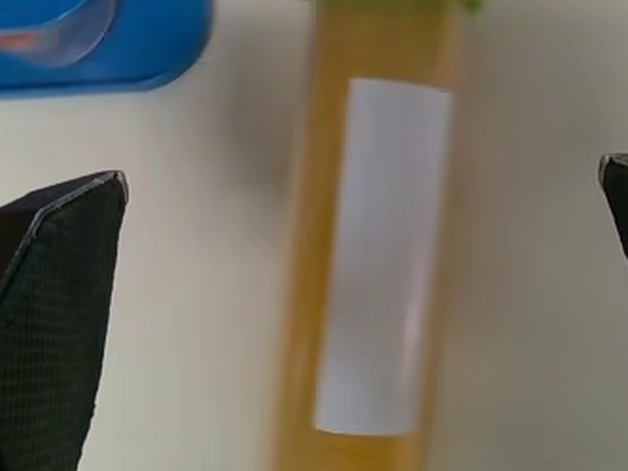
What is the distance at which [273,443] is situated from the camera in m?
0.134

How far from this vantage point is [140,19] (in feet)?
0.482

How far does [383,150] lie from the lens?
121 millimetres

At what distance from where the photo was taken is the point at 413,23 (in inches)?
4.71

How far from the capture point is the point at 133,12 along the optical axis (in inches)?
5.78

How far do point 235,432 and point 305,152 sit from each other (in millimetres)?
56

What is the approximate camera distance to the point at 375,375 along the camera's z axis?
0.406 ft

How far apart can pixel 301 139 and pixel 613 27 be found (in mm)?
64

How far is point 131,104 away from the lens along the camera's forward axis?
15.3 cm

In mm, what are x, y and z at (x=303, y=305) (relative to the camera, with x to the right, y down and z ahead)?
(-2, 11, 127)

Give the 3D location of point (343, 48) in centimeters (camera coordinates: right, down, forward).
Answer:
(0.5, -3.1, 12.2)

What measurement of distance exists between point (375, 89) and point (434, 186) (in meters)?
0.019

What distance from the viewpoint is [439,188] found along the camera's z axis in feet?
0.410

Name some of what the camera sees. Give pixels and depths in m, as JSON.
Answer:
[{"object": "yellow tube", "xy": [375, 227], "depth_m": 0.122}]
